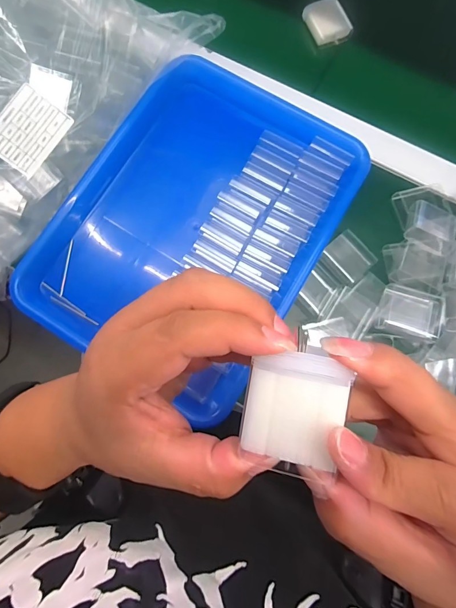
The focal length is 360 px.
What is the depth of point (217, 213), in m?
0.337
